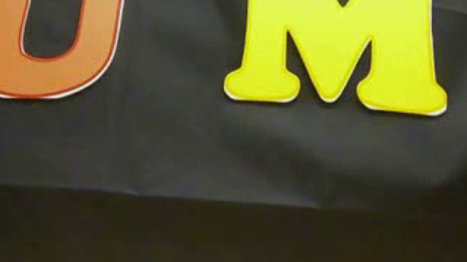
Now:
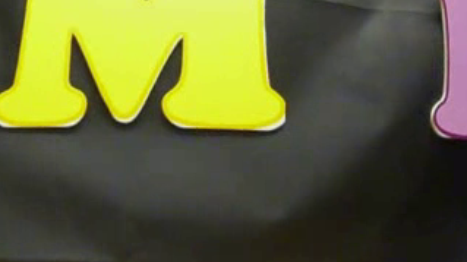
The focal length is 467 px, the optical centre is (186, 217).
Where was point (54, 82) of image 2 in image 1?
[275, 67]
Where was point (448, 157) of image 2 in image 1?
out of view
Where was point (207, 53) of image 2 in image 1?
[390, 53]
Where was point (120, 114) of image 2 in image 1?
[326, 96]
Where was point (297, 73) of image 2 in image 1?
[455, 73]
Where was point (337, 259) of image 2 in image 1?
out of view
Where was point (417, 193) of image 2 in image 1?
out of view
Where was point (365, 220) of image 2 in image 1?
out of view
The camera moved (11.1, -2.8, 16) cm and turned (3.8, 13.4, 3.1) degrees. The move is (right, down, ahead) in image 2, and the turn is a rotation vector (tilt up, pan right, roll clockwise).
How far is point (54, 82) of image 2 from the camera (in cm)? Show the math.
Match in image 1: (275, 67)
Lens distortion: too large to triangulate
Depth ~ 48.4 cm
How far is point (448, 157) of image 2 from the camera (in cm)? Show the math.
Match in image 1: out of view, so can't triangulate
Depth ~ 56.1 cm
